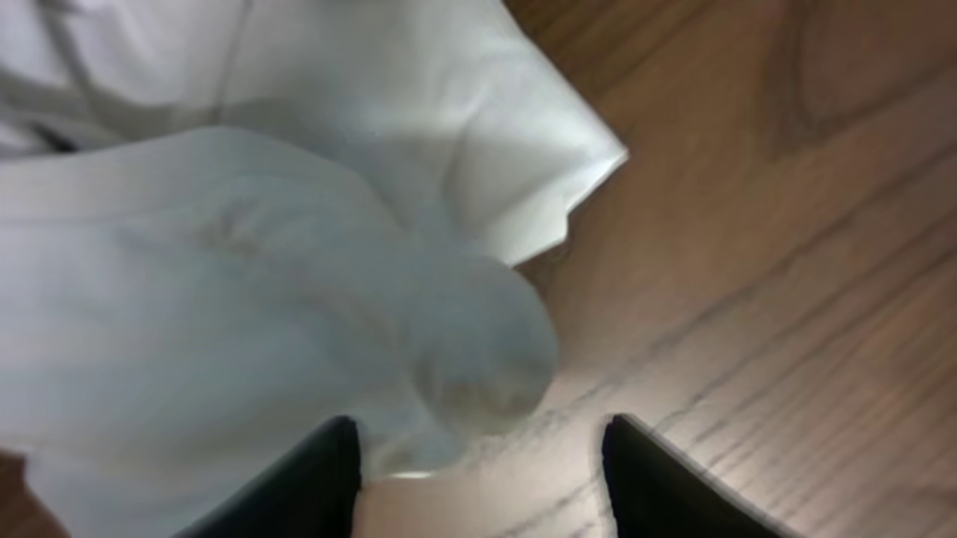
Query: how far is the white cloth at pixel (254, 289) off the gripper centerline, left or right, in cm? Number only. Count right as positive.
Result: -6.7
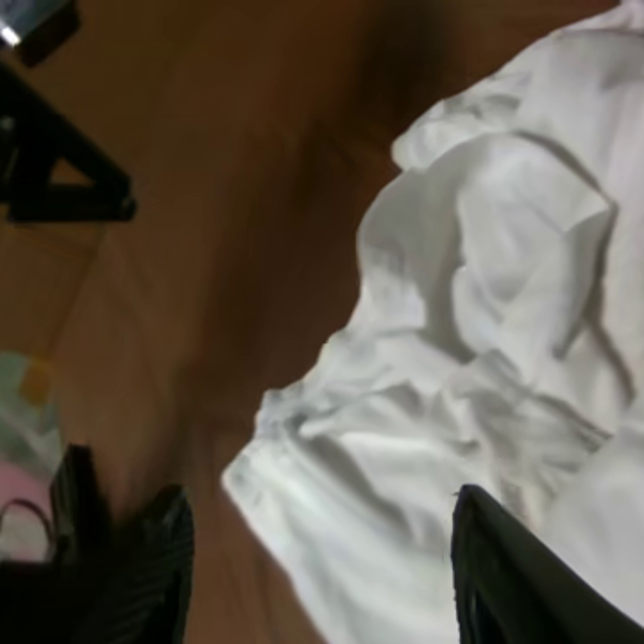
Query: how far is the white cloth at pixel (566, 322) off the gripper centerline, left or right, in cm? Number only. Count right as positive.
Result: 8.1
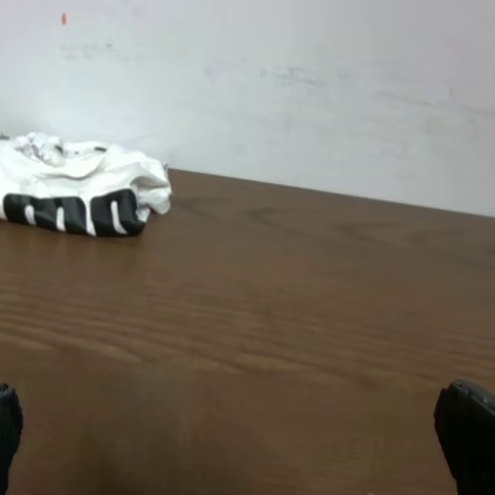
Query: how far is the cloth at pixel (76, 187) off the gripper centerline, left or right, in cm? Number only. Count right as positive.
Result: -15.5
